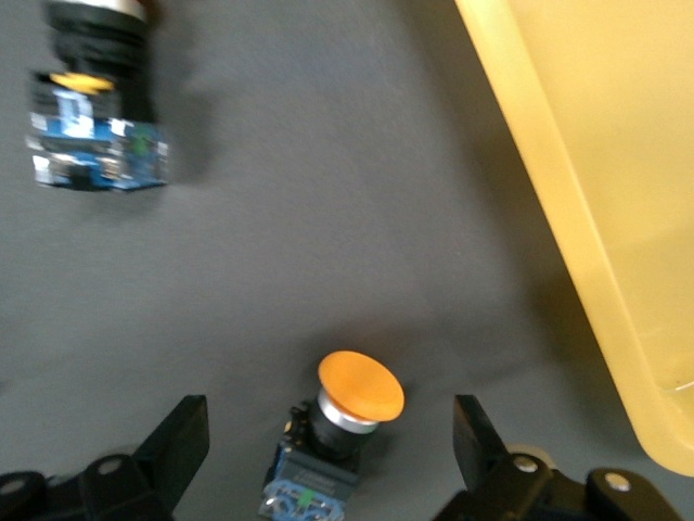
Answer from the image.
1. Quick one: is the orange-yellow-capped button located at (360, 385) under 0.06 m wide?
yep
